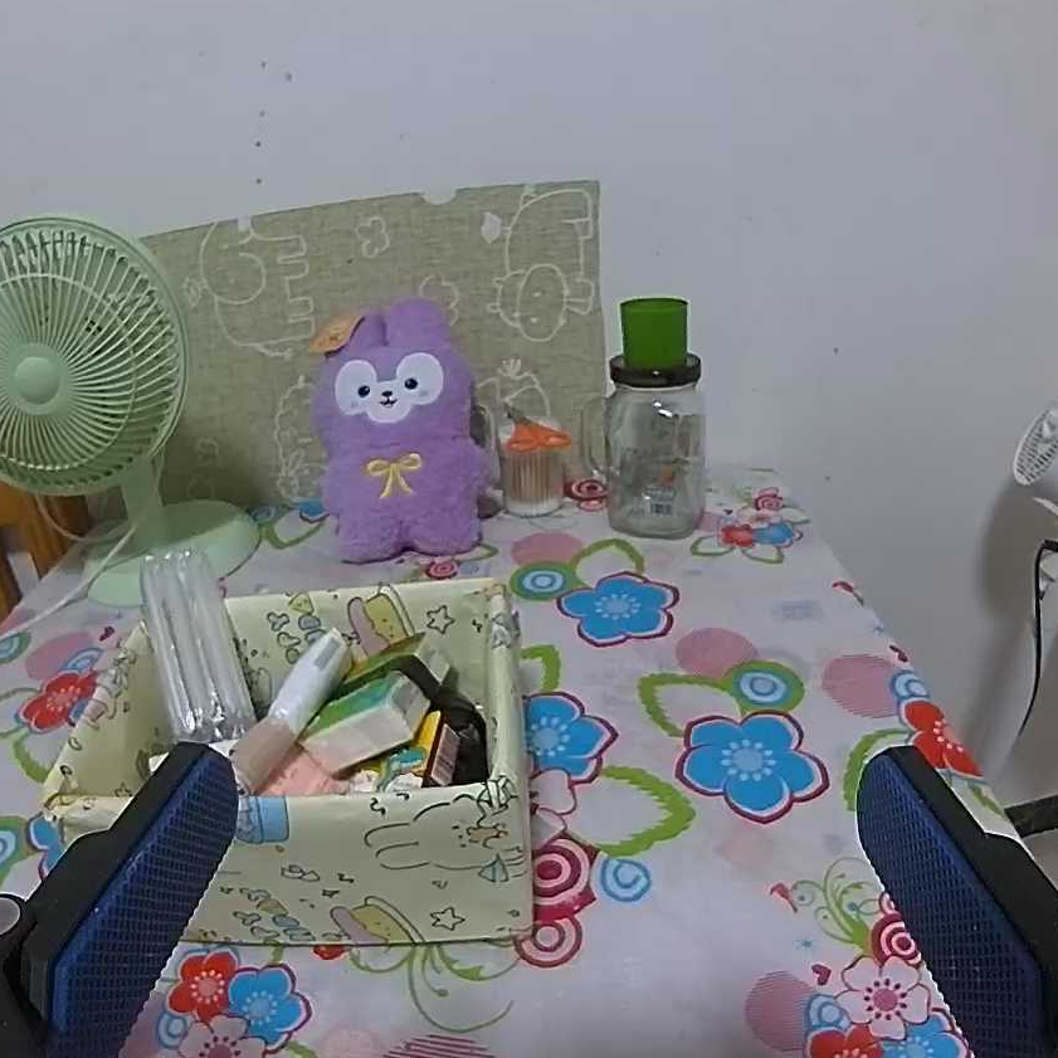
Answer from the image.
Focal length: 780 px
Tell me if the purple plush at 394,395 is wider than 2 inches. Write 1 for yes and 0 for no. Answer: 1
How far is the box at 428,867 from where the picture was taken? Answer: roughly 10.6 inches
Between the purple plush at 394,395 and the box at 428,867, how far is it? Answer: roughly 16.6 inches
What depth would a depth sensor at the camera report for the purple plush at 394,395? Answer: roughly 24.0 inches
